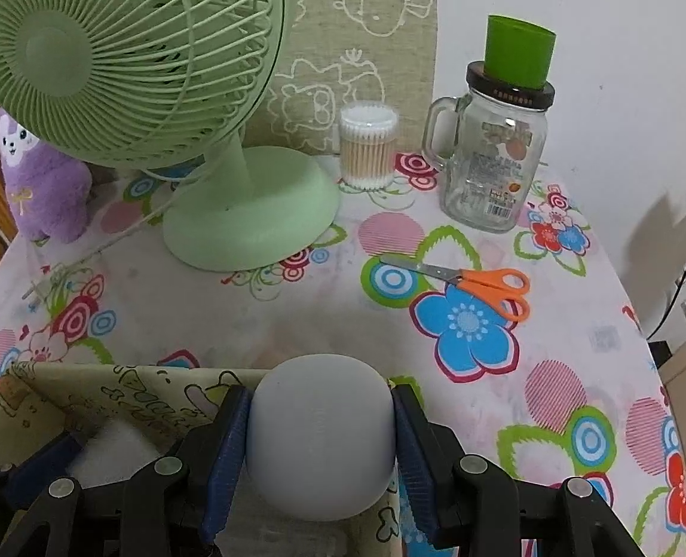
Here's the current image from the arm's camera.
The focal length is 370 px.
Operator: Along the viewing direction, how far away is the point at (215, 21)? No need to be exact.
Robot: 12 centimetres
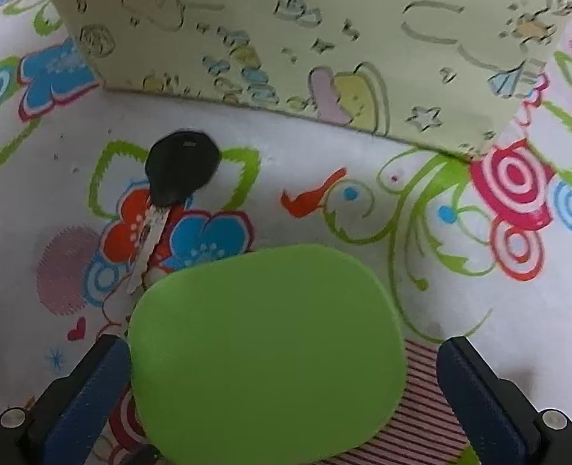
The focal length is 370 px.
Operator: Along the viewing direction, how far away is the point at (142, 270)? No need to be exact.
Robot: 13 centimetres
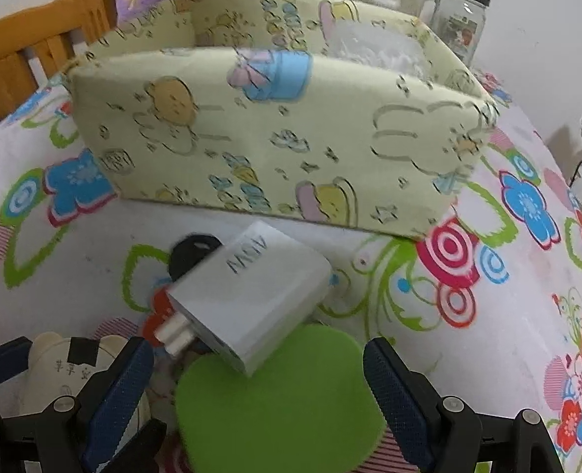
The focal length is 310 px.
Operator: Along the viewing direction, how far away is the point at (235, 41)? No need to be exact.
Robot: 21 centimetres
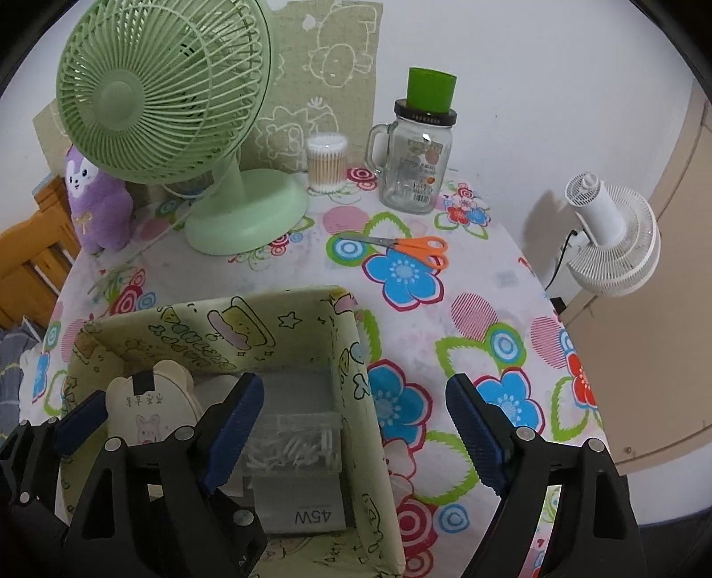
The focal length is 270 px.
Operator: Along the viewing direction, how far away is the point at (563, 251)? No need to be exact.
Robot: 46 centimetres
